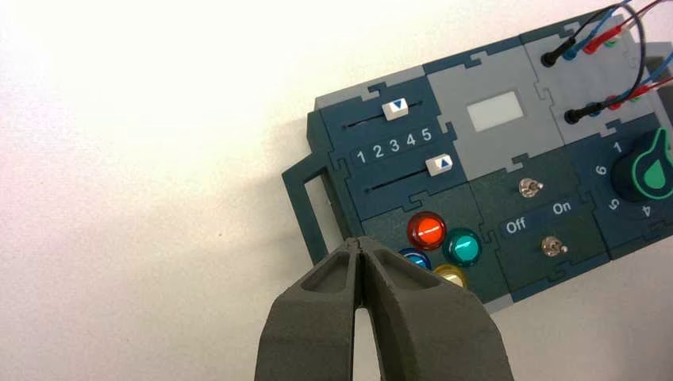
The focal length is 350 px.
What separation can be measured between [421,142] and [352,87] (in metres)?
0.074

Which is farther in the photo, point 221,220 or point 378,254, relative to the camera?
point 221,220

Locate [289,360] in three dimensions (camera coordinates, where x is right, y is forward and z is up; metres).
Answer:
(-0.009, 0.069, -0.034)

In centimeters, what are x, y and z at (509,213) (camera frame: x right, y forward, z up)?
(14.7, 29.1, -1.8)

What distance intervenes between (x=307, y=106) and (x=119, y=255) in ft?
0.800

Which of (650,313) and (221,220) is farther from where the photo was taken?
(650,313)

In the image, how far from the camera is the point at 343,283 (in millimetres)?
94

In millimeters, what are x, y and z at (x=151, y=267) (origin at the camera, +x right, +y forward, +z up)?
(-183, 341, -74)

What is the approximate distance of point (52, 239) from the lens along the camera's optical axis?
33.5cm

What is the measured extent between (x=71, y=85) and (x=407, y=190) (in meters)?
0.356

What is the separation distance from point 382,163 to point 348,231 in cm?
6.3

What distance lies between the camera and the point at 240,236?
1.155 ft

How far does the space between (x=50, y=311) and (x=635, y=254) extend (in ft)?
2.052

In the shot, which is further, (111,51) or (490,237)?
(111,51)

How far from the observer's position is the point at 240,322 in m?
0.344

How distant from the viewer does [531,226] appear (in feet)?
0.958

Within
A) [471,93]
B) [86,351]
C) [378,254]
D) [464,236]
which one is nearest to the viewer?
[378,254]

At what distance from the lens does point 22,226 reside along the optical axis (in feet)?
1.096

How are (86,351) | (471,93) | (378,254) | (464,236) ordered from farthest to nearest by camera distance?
(86,351), (471,93), (464,236), (378,254)

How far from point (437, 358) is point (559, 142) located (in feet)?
0.997

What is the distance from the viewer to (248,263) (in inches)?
13.79

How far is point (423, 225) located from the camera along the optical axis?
0.275m

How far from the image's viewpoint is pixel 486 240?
0.941 ft
